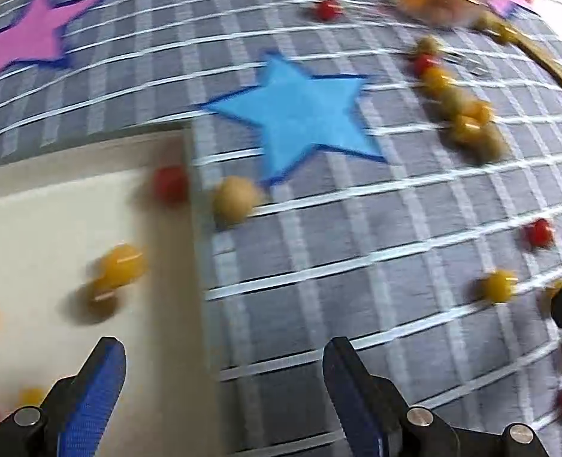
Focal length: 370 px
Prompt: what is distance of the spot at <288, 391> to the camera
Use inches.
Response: 6.7 in.

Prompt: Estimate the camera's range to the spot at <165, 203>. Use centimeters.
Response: 21.0 cm.

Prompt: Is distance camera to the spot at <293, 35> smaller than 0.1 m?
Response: No.

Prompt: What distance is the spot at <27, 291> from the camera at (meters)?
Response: 0.180 m.

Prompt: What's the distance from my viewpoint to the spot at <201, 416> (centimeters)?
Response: 15.9 cm.

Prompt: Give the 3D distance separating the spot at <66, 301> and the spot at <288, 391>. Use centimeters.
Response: 13.2 cm.

